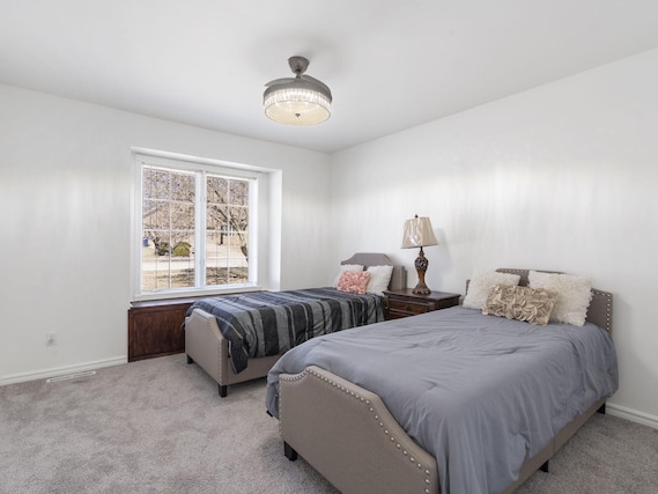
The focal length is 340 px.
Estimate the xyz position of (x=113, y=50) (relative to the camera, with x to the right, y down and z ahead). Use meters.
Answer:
(-1.50, -1.37, 2.40)

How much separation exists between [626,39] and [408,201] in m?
2.18

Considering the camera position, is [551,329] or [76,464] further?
[551,329]

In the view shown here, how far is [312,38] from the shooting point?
2.24m

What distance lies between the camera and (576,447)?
2095 millimetres

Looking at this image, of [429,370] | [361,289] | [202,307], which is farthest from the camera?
[361,289]

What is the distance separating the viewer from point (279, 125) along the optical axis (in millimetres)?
3888

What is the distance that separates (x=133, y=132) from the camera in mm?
3549

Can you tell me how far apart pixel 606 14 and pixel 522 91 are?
100 centimetres

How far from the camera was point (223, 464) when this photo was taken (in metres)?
1.90

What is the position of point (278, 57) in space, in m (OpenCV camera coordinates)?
(-0.37, -1.36, 2.46)

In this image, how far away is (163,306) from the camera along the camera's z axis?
3.63m

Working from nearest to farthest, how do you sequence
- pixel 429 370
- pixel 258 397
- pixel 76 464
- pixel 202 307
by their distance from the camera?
pixel 429 370
pixel 76 464
pixel 258 397
pixel 202 307

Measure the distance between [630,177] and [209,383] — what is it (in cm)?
363

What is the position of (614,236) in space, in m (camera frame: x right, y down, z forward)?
(2.08, -0.08, 2.52)

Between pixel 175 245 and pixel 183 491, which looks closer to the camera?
pixel 183 491

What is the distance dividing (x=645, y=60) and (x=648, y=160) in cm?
69

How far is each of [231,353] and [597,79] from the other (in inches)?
136

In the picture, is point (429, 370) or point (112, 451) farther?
point (112, 451)

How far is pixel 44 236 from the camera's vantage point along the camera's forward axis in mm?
3096

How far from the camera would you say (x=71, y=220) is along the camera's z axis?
3.22 meters

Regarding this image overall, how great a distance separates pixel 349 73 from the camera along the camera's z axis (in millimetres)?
2696

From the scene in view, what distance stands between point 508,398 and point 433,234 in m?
2.22
